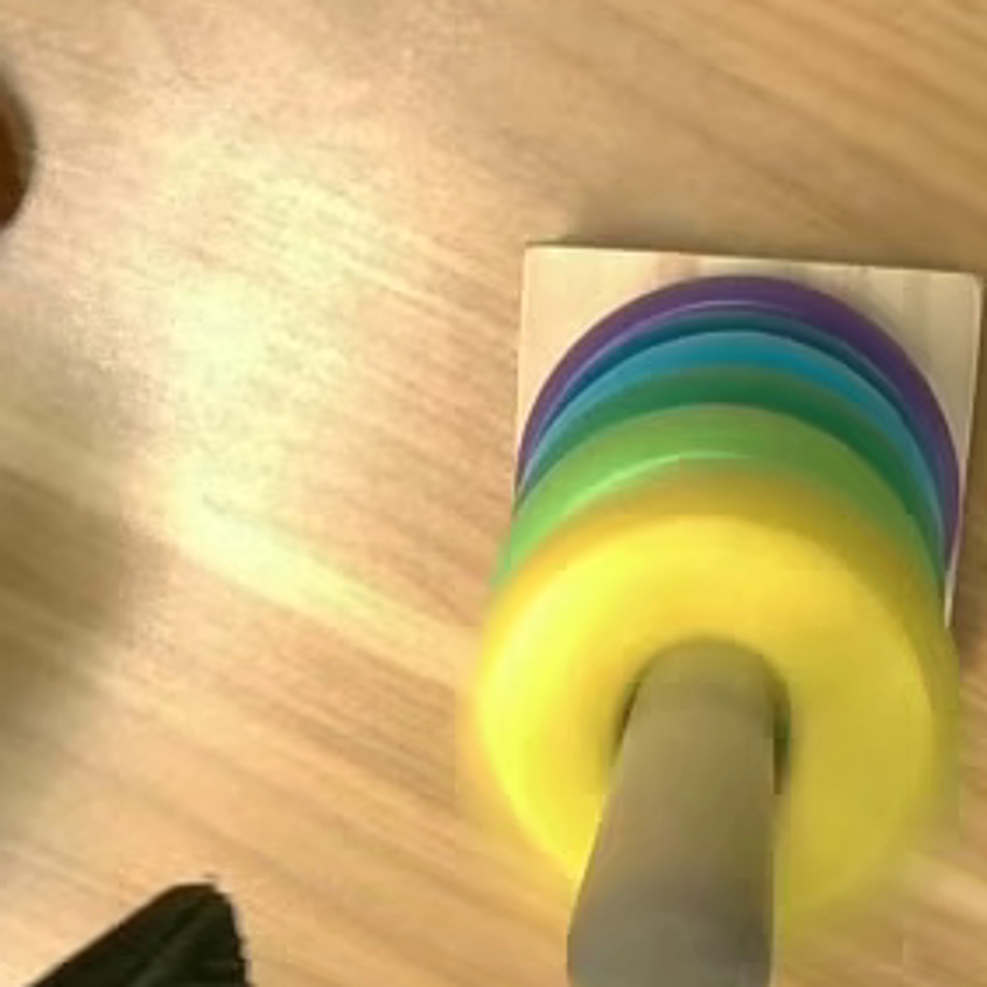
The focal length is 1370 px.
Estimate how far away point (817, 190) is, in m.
0.26
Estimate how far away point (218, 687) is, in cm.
29.0
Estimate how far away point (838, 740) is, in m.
0.14
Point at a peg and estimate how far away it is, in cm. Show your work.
Pixel: (691, 848)
Endpoints: (597, 843), (775, 850)
Size in pixels = √((775 - 597)² + (850 - 843)²) = 178 px
Real size ≈ 1.4 cm
Distance from the camera = focal length · real size / size in pixels = 1370 · 1.4 / 178 = 10.8 cm
